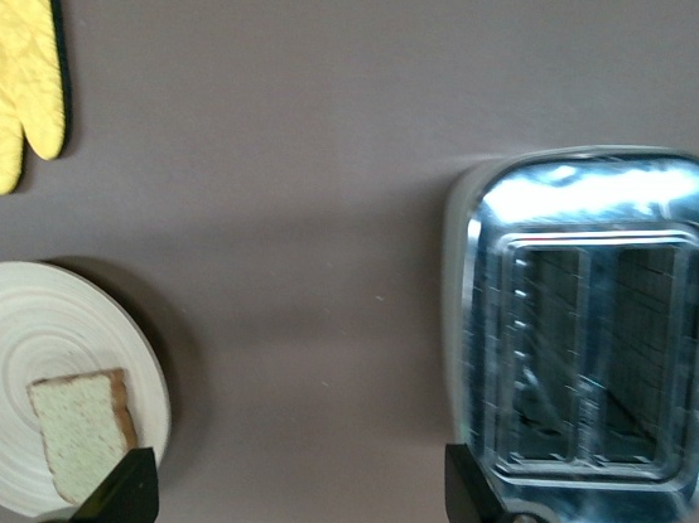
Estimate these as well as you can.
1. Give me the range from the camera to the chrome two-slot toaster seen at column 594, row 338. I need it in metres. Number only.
0.294
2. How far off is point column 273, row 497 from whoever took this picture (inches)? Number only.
21.4
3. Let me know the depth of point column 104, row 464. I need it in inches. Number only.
19.9
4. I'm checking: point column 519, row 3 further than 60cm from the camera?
no
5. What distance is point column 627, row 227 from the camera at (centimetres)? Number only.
28.0
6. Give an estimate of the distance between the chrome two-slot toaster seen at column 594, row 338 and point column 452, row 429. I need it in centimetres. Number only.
25.1
